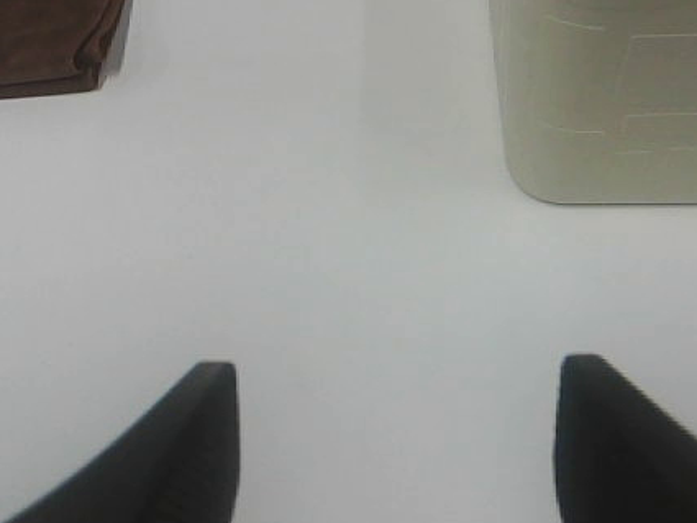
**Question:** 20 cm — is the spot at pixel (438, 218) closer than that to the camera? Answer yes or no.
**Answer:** No.

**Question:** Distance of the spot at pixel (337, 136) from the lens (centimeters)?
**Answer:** 49.4

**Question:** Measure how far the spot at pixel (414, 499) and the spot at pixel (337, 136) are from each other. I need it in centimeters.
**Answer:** 22.5

